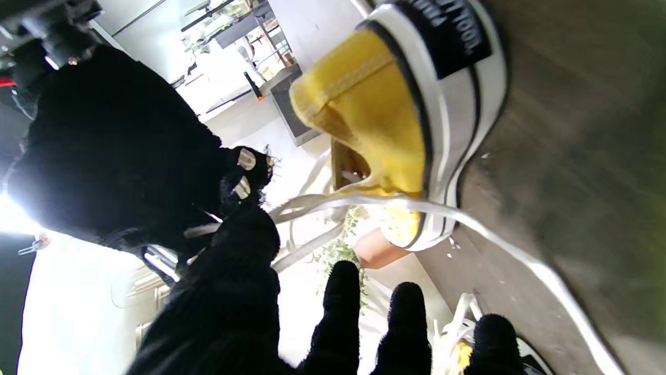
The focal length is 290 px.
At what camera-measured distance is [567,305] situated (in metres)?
0.125

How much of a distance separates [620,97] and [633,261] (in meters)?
0.051

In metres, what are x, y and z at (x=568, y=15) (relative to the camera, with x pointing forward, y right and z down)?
(0.070, 0.055, -0.040)

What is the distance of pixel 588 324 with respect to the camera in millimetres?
120

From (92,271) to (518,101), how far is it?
101.0 cm

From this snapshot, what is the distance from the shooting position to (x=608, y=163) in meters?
0.078

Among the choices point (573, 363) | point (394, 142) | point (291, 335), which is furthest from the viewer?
point (291, 335)

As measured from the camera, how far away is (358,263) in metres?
0.586

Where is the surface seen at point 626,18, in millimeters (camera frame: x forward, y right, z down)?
(59, 58, -33)

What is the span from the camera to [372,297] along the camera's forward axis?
0.545 metres

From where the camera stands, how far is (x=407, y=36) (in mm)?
90

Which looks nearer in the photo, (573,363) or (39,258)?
(573,363)

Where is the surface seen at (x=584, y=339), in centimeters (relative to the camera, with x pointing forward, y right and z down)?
(13.0, 11.5, 7.0)

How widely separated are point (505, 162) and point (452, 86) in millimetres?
52

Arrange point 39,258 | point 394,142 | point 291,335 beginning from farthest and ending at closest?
point 39,258 → point 291,335 → point 394,142

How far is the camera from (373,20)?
9.7cm

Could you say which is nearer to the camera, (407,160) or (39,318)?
(407,160)

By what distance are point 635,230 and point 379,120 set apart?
7.7 cm

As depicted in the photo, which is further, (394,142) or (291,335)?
(291,335)

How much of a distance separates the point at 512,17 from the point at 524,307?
0.560 feet

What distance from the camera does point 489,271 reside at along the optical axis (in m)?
0.211

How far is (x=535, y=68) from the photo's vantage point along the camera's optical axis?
0.087m

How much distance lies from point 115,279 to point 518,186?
91.7 cm
